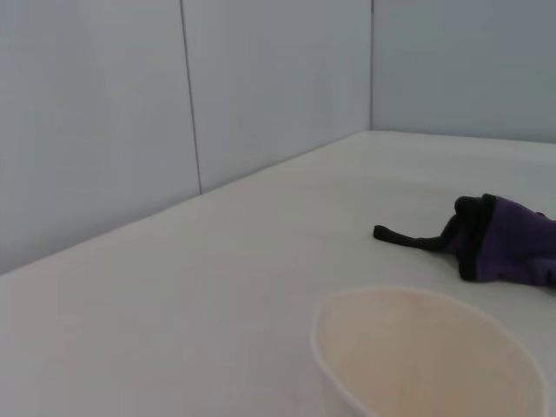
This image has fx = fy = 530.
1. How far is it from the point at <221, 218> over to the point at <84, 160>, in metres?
approx. 0.133 metres
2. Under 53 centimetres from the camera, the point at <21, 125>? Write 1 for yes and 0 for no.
1
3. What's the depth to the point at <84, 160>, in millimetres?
approx. 460 millimetres
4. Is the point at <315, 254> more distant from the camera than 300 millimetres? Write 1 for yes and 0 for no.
1
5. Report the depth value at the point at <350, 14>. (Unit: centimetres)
approx. 76.7 centimetres
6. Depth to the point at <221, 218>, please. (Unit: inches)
approx. 19.9 inches
